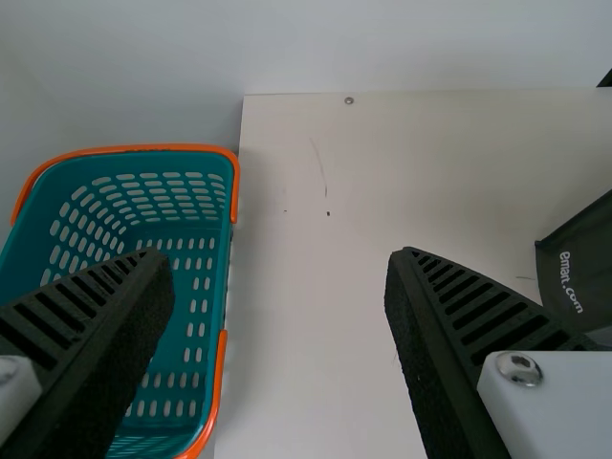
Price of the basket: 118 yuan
Could you estimate how far point (230, 166) is from the camera? No need to be exact. Don't use digits. forty-seven centimetres
What's the distance from my viewpoint to point (100, 104)? No need to be exact. Don't use digits. sixty-one centimetres
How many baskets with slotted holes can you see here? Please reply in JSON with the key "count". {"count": 1}
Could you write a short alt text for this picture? A robot gripper hovers over a pale tabletop with a basket on the left and a dark item with white lettering on the right.
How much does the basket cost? 118 yuan
What's the distance from my viewpoint to the teal basket at (182, 361)? No need to be exact. Don't use digits. fifty-one centimetres
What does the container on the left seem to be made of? Plastic
